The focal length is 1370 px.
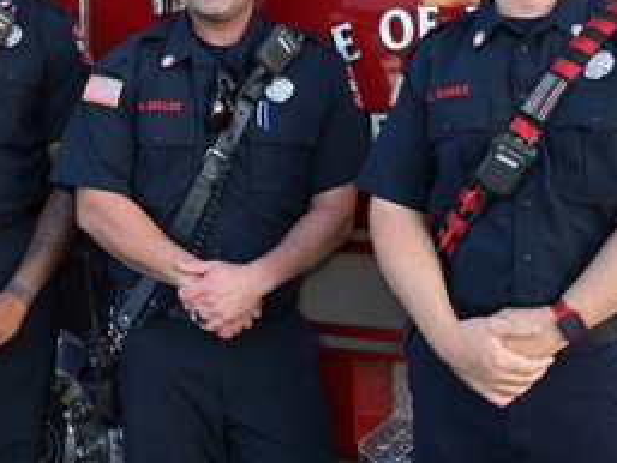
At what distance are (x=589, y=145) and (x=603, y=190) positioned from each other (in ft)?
0.26

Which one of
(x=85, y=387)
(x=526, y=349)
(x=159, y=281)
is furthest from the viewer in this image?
(x=85, y=387)

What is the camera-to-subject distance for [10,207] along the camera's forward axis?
2.97 metres

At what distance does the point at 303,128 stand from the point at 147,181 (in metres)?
0.33

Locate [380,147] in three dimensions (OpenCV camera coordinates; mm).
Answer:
(127, -149, 2430)

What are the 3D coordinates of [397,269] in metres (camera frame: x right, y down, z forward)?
(0.15, 0.07, 2.37)

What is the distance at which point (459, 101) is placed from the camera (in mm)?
2329

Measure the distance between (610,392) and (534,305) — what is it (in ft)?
0.62

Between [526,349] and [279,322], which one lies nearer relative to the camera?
[526,349]

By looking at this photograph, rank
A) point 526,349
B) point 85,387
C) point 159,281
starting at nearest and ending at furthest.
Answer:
point 526,349 < point 159,281 < point 85,387

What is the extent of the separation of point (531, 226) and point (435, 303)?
0.67 ft

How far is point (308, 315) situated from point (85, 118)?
71 centimetres

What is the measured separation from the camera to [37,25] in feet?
9.70

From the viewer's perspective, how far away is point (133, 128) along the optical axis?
9.01 feet

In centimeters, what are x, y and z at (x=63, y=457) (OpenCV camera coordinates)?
(-61, 56, 343)

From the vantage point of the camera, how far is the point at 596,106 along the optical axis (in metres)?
2.24

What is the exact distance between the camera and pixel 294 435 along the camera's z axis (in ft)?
9.06

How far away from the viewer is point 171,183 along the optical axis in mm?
2722

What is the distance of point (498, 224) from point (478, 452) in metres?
0.39

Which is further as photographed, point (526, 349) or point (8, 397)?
point (8, 397)

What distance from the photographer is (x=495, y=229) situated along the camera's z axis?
230 cm

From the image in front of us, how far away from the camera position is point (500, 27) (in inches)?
91.9

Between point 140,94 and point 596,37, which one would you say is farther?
point 140,94
